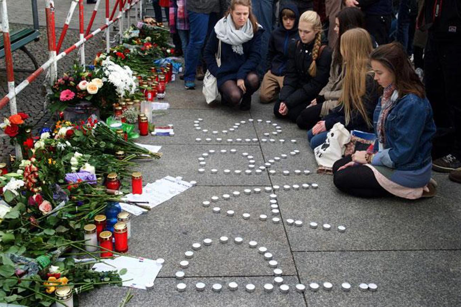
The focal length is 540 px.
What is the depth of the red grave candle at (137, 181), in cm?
407.8
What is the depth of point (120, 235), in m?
3.293
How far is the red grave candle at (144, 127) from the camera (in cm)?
542.6
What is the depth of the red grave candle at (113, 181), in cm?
390.6
